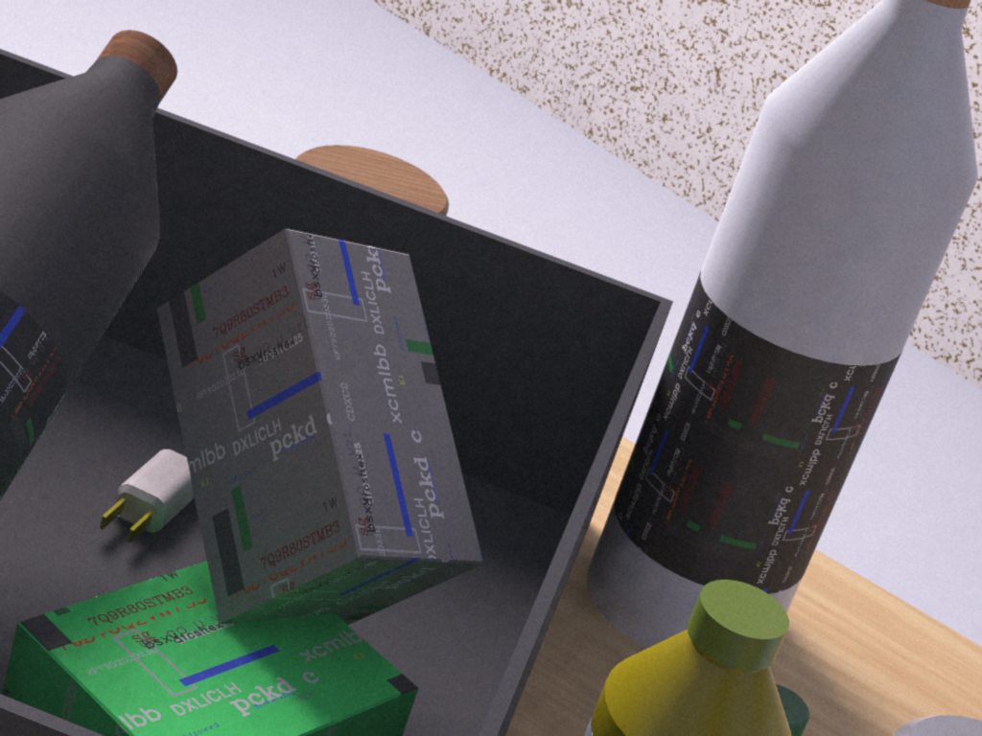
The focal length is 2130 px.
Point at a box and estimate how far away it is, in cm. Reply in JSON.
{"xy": [316, 432], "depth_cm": 74.2}
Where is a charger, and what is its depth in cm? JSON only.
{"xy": [152, 494], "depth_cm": 86.5}
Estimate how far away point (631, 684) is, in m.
0.690
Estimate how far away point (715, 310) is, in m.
0.849
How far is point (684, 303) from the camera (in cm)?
329.6
